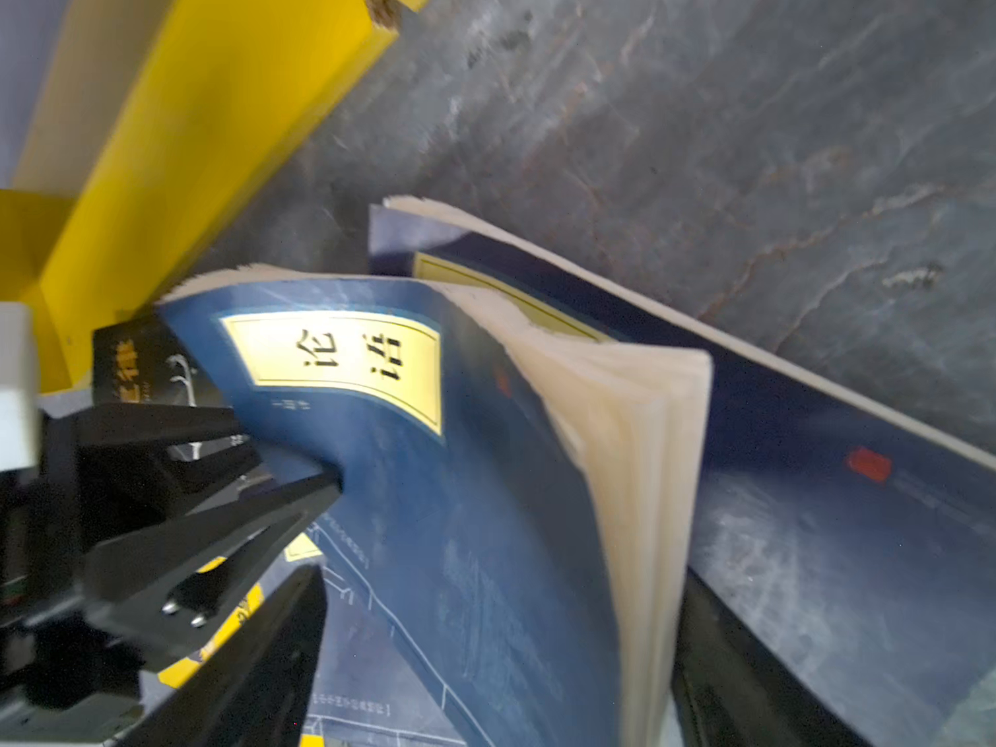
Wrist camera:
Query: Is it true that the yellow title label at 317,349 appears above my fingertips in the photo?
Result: yes
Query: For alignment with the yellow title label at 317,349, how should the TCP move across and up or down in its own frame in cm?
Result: left: 5.8, up: 1.4
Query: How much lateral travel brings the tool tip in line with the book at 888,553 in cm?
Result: right: 10.1
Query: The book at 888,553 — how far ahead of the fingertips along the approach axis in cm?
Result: 1.3
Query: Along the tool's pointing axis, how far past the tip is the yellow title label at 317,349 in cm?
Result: 7.5
